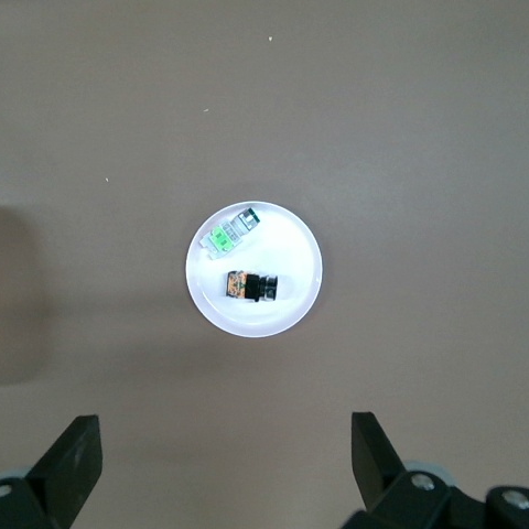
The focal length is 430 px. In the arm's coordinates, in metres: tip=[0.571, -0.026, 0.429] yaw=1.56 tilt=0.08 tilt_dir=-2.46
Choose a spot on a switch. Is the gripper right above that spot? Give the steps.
Switch: at (251, 287)
Going straight down, the gripper lands at: (258, 294)
Error right in the picture ≈ -0.009 m
Error up in the picture ≈ 0.010 m
Picture right, in the arm's axes = (cos(yaw), sin(yaw)) = (cos(1.56), sin(1.56)) = (0.011, 1.000)
Picture up, in the arm's axes = (-sin(yaw), cos(yaw)) = (-1.000, 0.011)
Move = error right × picture right + error up × picture up = -0.009 × (0.011, 1.000) + 0.010 × (-1.000, 0.011) = (-0.010, -0.009) m
Target = tip + move = (0.571, -0.026) + (-0.010, -0.009) = (0.561, -0.035) m
Length of the move = √((-0.010)² + (-0.009)²) = 0.013 m
Lined up (within 0.02 m)? 0.013 < 0.02, so yes
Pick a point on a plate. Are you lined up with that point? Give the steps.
Plate: at (283, 244)
Going straight down, the gripper lands at: (258, 294)
Error right in the picture ≈ 0.034 m
Error up in the picture ≈ 0.065 m
Picture right, in the arm's axes = (cos(yaw), sin(yaw)) = (cos(1.56), sin(1.56)) = (0.011, 1.000)
Picture up, in the arm's axes = (-sin(yaw), cos(yaw)) = (-1.000, 0.011)
Move = error right × picture right + error up × picture up = 0.034 × (0.011, 1.000) + 0.065 × (-1.000, 0.011) = (-0.065, 0.035) m
Target = tip + move = (0.571, -0.026) + (-0.065, 0.035) = (0.506, 0.009) m
Length of the move = √((-0.065)² + 0.035²) = 0.074 m
Lined up (within 0.02 m)? 0.074 ≥ 0.02, so no
